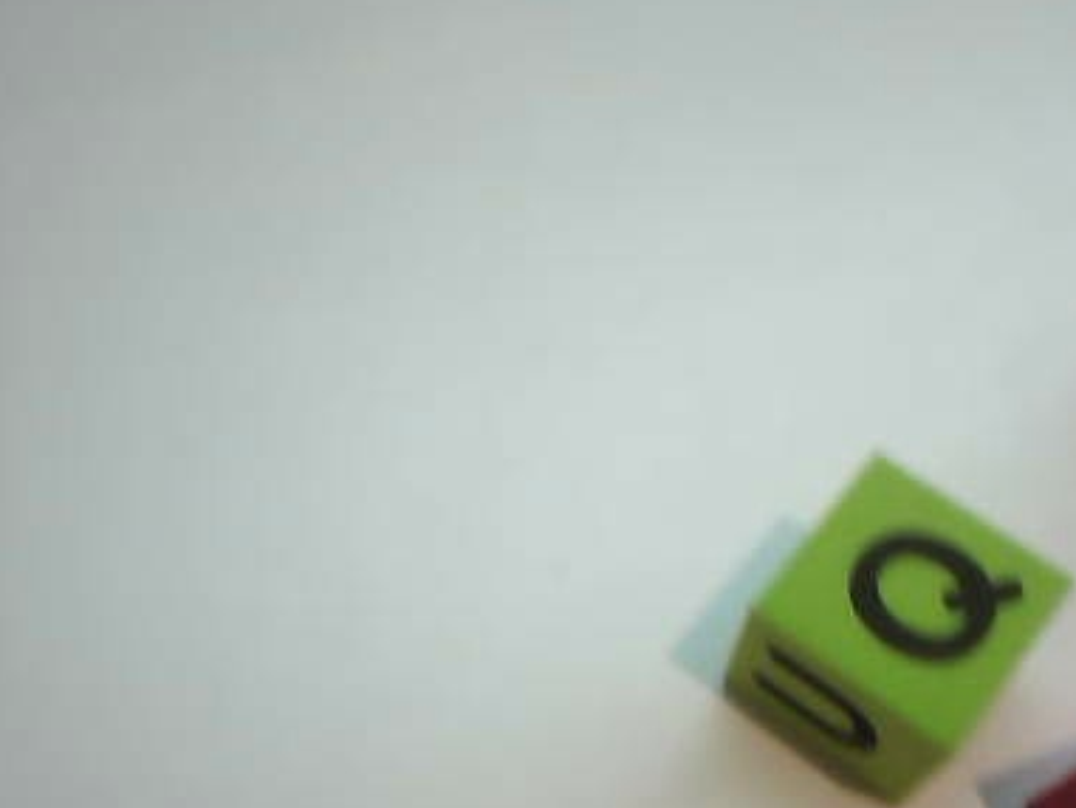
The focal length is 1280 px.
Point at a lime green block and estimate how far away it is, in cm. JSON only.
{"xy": [882, 642], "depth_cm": 26.6}
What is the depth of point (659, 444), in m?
0.340
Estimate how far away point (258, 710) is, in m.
0.301
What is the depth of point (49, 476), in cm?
32.4
